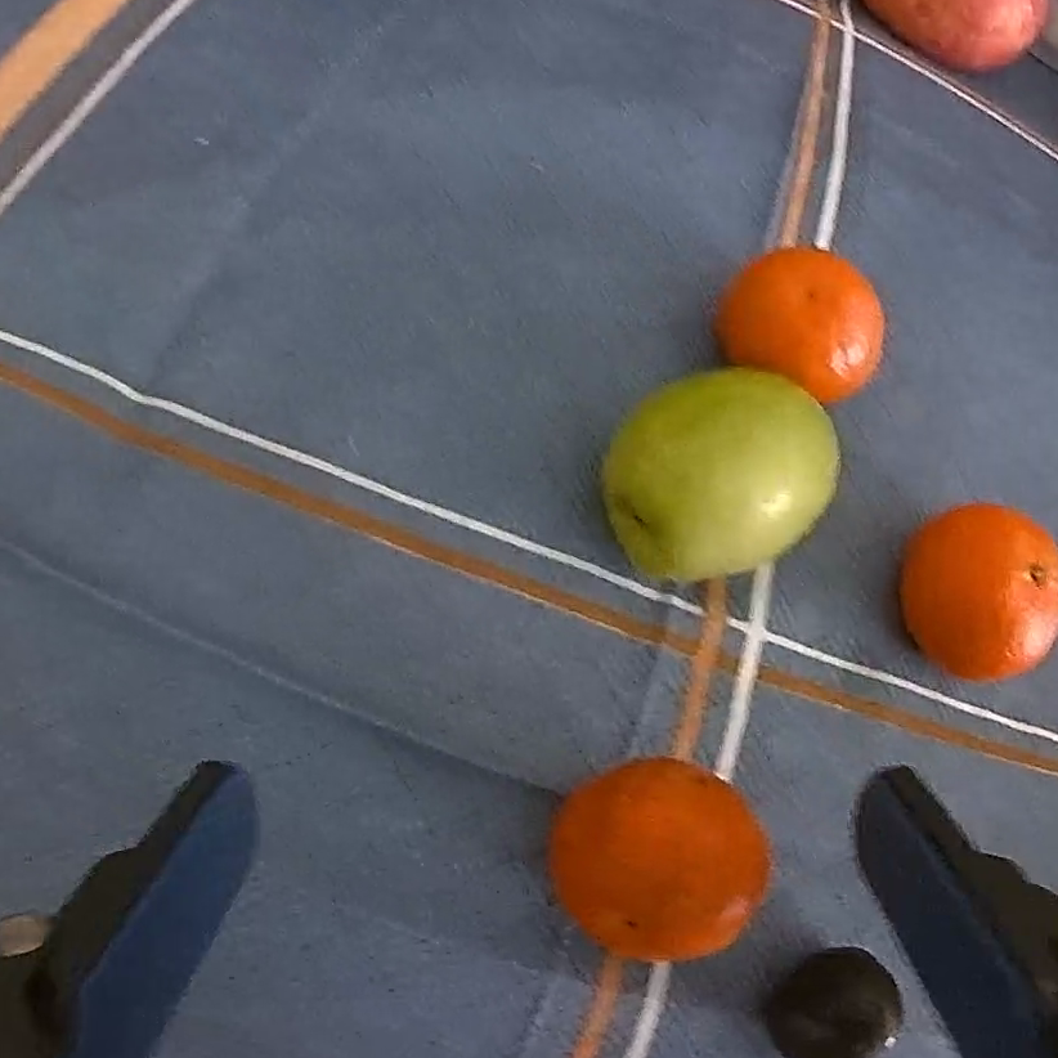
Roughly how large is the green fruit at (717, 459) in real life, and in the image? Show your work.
Real size ≈ 3.6 cm
Endpoints: (701, 374), (740, 572)
Size in pixels = √((740 − 701)² + (572 − 374)²) = 202 px
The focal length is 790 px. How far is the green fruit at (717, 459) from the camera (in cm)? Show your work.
Depth = focal length × real size ÷ size in pixels = 790 × 3.6 ÷ 202 = 14.1 cm
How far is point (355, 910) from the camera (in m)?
0.13
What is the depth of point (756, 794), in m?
0.15
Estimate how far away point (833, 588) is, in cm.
16.4
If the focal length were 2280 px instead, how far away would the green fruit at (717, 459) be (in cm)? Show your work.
Depth = focal length × real size ÷ size in pixels = 2280 × 3.6 ÷ 202 = 40.6 cm
